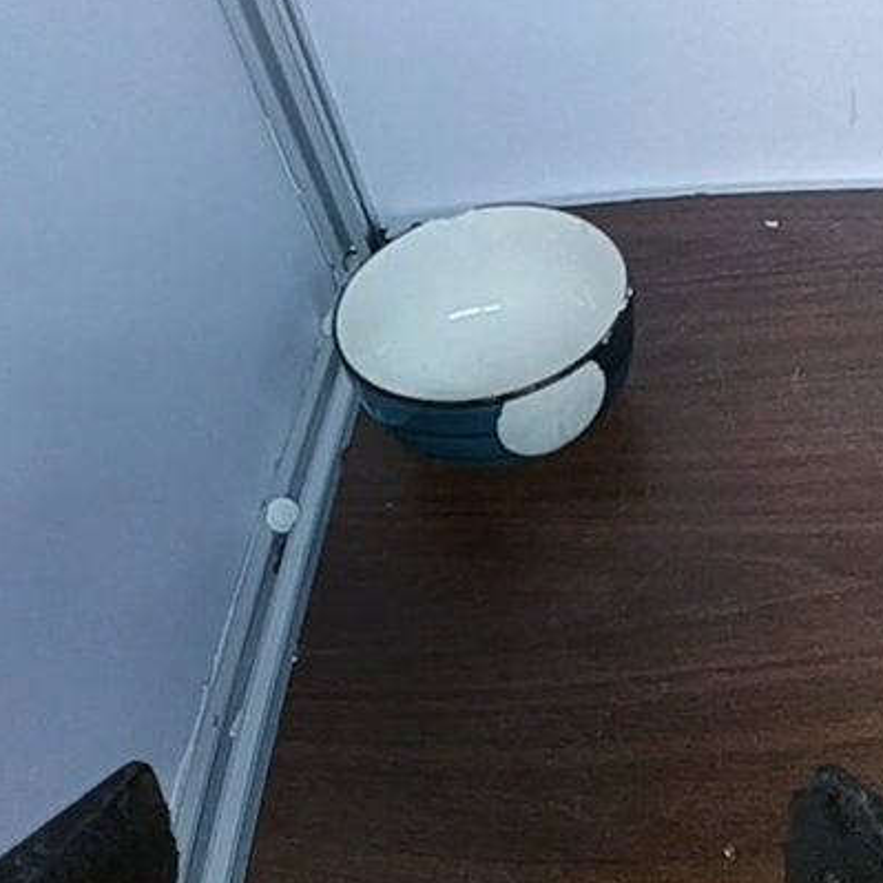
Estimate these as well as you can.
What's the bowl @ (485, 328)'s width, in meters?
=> 0.106
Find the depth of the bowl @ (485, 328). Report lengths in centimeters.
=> 31.4
